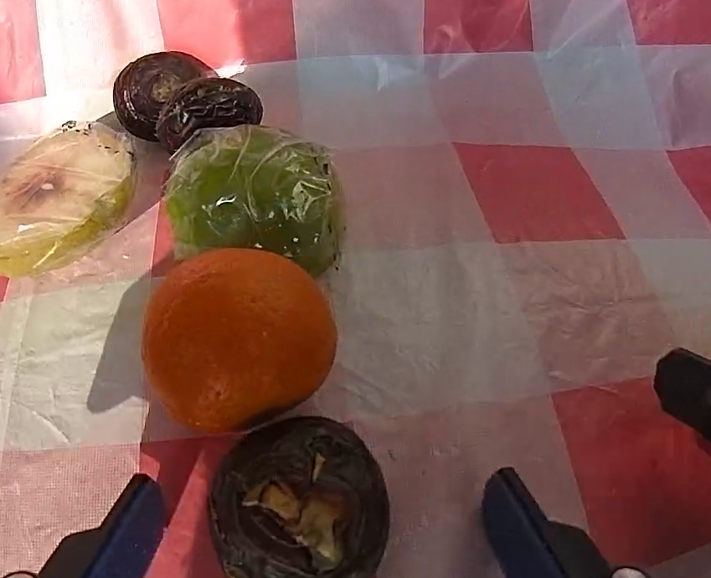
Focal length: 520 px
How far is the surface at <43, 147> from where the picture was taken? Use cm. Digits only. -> 15.6
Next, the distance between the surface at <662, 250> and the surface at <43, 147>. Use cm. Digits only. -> 23.2
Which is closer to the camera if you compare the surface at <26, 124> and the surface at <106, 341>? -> surface at <106, 341>
